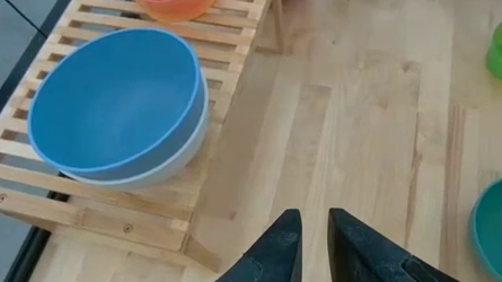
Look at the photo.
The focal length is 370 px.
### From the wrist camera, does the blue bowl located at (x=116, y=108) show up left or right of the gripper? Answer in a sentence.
Relative to my fingers, the blue bowl located at (x=116, y=108) is on my left.

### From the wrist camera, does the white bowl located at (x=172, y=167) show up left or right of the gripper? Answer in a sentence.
Relative to my fingers, the white bowl located at (x=172, y=167) is on my left.

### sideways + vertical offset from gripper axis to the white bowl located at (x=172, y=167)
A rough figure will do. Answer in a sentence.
The sideways and vertical offset from the gripper's axis to the white bowl located at (x=172, y=167) is 4 in to the left and 2 in down.

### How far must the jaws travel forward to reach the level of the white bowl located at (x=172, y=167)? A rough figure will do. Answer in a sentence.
In the pointing direction, the distance still to close between the jaws and the white bowl located at (x=172, y=167) is 7 in.

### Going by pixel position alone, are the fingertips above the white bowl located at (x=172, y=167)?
No.

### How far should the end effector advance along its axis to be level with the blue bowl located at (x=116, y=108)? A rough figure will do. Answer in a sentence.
Moving straight along its axis, the tool tip reaches the level of the blue bowl located at (x=116, y=108) after 10 in.

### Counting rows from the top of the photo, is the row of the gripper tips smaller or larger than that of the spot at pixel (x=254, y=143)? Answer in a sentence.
The row number is larger for the gripper tips.

